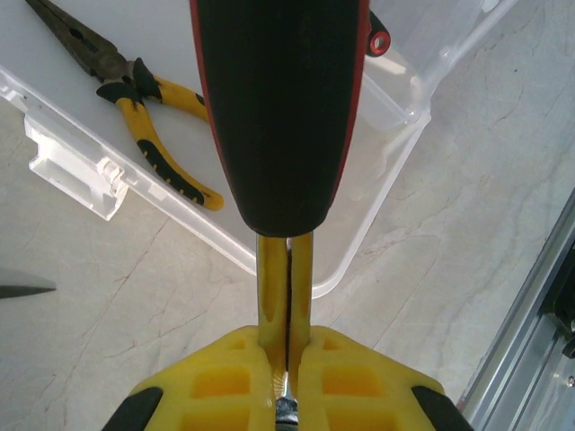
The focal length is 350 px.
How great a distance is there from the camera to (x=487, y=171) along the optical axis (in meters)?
0.327

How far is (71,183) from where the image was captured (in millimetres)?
194

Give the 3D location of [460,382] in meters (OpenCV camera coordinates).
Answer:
(0.145, 0.135, 0.285)

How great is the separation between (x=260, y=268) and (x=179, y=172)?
151mm

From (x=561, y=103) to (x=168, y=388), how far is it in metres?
0.485

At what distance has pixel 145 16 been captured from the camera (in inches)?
8.85

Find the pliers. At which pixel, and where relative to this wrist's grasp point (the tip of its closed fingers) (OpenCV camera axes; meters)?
(144, 116), offset (-0.082, -0.094, 0.113)

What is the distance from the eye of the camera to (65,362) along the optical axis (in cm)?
18.7

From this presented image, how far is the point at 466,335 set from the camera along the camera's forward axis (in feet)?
0.962

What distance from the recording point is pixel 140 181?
146mm

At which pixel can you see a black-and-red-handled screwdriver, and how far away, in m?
[278,116], 0.048 m

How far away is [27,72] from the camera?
0.643 feet

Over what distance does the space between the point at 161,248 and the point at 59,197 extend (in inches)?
2.44

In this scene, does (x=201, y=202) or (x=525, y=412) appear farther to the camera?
(x=525, y=412)

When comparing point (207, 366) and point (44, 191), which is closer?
point (207, 366)

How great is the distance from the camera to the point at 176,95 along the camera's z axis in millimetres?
214

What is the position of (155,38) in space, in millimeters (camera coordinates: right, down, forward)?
(-82, -115, 226)

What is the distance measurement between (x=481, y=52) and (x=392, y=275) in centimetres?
24.7

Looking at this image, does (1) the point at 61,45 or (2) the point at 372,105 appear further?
(1) the point at 61,45
